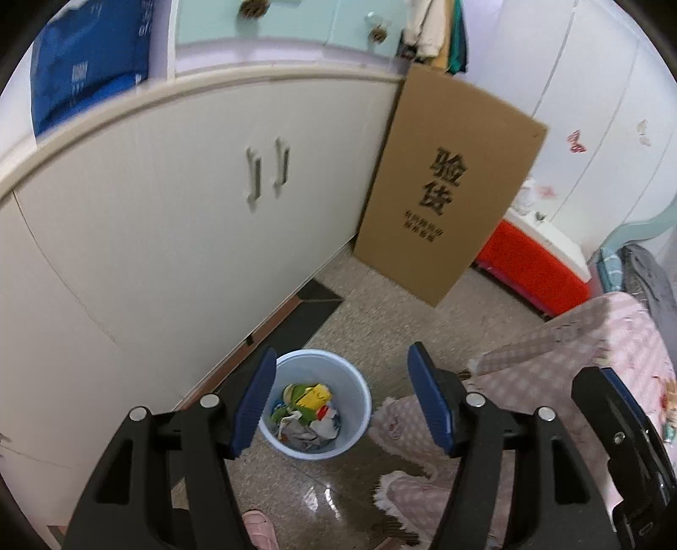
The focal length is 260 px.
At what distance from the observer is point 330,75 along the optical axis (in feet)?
1.259

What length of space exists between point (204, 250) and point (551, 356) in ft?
1.738

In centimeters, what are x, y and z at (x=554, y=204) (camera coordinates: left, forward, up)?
(-117.0, 101.6, 42.6)

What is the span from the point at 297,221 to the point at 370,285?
0.504m

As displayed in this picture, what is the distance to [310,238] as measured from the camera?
753 mm

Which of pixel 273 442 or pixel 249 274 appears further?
pixel 249 274

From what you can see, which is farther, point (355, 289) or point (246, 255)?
point (355, 289)

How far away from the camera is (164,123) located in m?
0.208

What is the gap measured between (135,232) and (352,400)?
55.5cm

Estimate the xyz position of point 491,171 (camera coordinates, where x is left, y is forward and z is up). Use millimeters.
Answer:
(-431, 605, 319)

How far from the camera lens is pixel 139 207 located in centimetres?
24.6

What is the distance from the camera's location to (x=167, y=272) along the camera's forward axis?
0.351 meters

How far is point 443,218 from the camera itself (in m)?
0.793

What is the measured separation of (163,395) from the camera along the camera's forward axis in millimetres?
481

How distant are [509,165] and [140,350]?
3.196ft

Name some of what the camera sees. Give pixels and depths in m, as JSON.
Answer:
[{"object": "collected trash", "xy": [306, 408], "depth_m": 0.640}, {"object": "trash bin", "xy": [360, 406], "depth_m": 0.527}, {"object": "cardboard box", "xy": [448, 186], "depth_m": 0.716}, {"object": "floor", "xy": [393, 313], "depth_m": 0.989}, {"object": "cabinet", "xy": [190, 211], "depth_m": 0.331}]

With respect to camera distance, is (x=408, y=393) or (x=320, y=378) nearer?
(x=320, y=378)

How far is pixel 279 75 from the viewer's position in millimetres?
299
